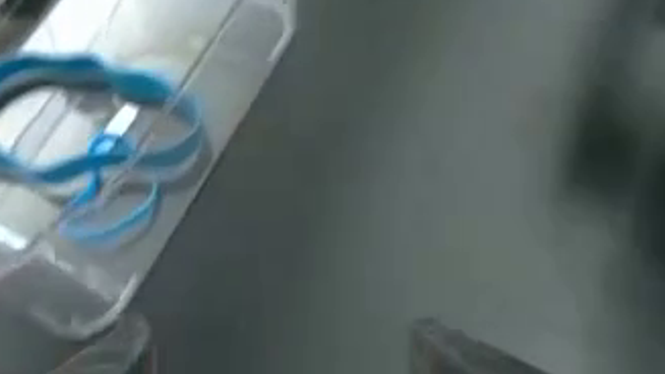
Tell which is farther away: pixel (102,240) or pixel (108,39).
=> Pixel (108,39) lies farther out.
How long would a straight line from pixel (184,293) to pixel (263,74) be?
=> I get 13.4cm.
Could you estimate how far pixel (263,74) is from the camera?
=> About 36.9cm.
